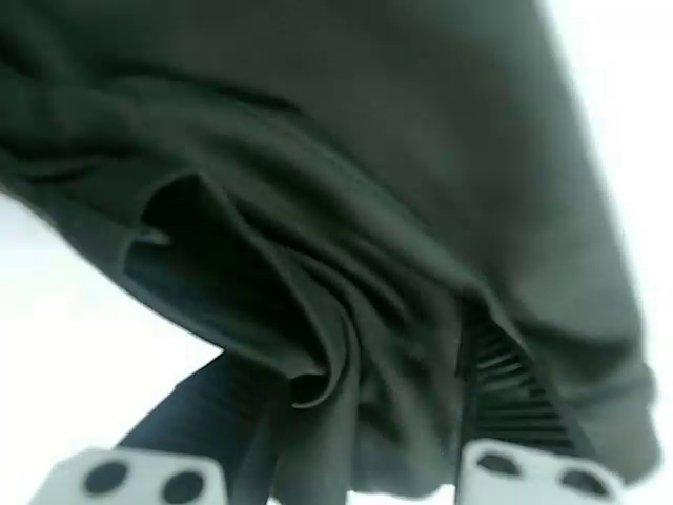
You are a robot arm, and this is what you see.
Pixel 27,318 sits 0.156 m from the camera.
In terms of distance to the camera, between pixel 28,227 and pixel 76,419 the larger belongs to pixel 76,419.
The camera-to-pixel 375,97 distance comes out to 0.113 m.
